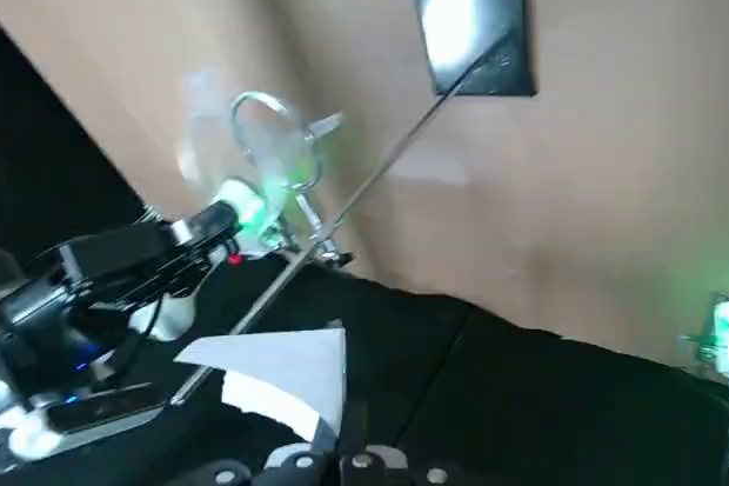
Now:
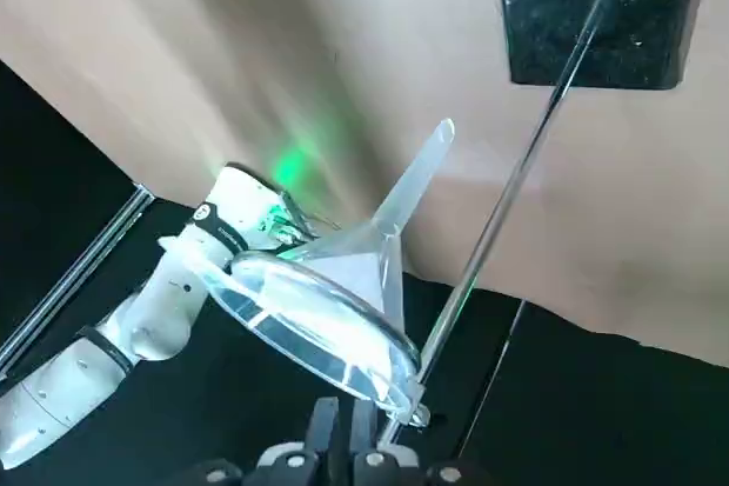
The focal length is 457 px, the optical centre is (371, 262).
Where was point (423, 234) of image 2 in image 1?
[385, 238]
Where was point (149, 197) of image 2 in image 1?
[158, 217]
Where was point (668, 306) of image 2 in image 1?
[573, 293]
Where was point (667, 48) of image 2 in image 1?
[524, 66]
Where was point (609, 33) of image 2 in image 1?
[487, 55]
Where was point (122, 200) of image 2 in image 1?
[132, 218]
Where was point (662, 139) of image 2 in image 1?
[538, 136]
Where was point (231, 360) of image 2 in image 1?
hidden
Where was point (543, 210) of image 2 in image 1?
[471, 204]
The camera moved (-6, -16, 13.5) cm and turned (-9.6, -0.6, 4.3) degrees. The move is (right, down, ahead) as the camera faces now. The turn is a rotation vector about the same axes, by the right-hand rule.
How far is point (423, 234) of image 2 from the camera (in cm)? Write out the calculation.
In image 1: (385, 238)
Lens distortion: small
With the camera's turn undone = (385, 238) rotated by (9.6, 0.6, -4.3) degrees = (385, 159)
Disparity in y = 159 − 234 = -75 px
Pixels from centre = 159 − 262 = -103 px
Depth = (focal length × move down − pixels from centre × move ahead) ÷ disparity = (457 × (-16) − (-103) × 13.5) ÷ (-75) = (-7312 − (-1390.5)) ÷ (-75) = -5921.5 ÷ (-75) = 79.0 cm
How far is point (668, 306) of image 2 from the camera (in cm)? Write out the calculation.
In image 1: (573, 293)
Lens distortion: small
With the camera's turn undone = (573, 293) rotated by (9.6, 0.6, -4.3) degrees = (579, 201)
Disparity in y = 201 − 306 = -105 px
Pixels from centre = 201 − 262 = -61 px
Depth = (focal length × move down − pixels from centre × move ahead) ÷ disparity = (457 × (-16) − (-61) × 13.5) ÷ (-105) = (-7312 − (-823.5)) ÷ (-105) = -6488.5 ÷ (-105) = 61.8 cm
